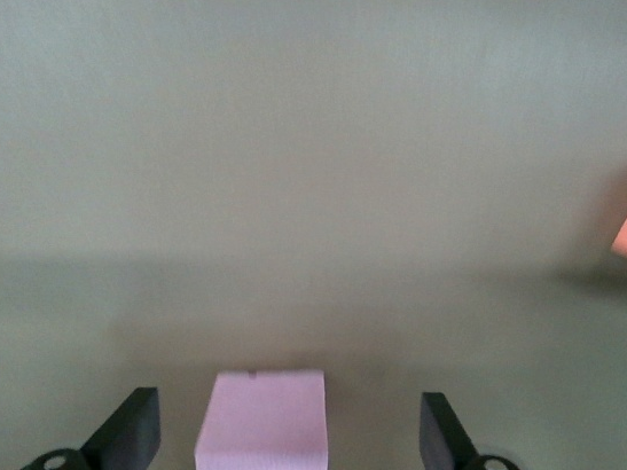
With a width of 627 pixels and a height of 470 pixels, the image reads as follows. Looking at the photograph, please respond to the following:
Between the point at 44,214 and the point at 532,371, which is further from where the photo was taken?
the point at 532,371

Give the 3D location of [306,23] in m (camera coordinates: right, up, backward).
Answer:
(-0.003, 0.105, -0.222)

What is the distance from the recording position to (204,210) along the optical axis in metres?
0.237

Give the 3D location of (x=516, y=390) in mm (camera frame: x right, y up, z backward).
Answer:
(123, -94, -264)

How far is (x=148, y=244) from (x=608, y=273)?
0.854 ft

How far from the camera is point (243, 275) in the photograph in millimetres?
245

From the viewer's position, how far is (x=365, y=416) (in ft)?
0.864

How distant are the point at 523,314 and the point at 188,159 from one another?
0.207 metres

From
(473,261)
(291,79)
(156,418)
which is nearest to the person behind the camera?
(156,418)

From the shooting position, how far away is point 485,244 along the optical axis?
9.72 inches

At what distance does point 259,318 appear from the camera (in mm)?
249

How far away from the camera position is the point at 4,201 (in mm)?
233

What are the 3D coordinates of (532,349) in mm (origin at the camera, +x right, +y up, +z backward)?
(130, -68, -260)

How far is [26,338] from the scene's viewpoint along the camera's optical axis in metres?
0.246

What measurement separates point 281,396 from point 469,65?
197mm

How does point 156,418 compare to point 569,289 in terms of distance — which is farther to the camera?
point 569,289

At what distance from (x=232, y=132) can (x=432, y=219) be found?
117mm

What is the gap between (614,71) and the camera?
233 mm

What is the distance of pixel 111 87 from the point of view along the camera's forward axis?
0.738 ft

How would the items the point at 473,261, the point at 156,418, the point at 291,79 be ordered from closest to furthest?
the point at 156,418, the point at 291,79, the point at 473,261

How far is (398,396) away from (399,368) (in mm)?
18

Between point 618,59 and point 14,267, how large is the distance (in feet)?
1.115

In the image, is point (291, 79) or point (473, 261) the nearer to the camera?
point (291, 79)
